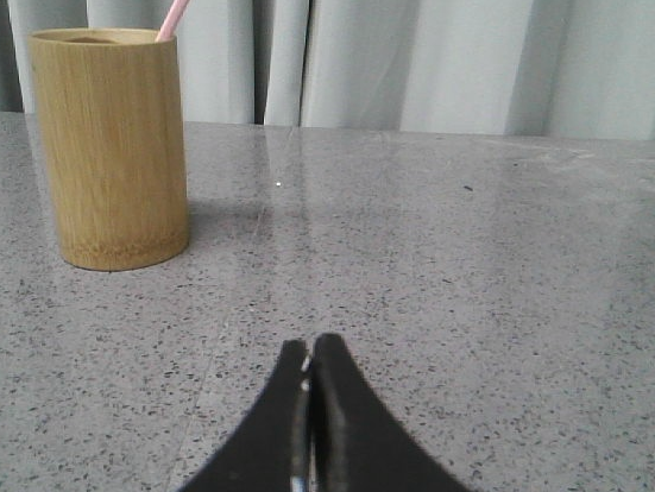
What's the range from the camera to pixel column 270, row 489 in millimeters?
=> 67 mm
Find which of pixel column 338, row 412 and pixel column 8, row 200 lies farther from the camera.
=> Pixel column 8, row 200
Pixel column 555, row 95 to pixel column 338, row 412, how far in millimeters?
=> 690 mm
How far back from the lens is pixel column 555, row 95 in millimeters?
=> 690 mm
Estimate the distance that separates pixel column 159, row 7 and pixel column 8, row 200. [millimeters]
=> 325 mm
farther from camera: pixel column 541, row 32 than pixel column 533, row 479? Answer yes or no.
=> Yes
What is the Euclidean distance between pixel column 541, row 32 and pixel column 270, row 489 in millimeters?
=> 670 mm
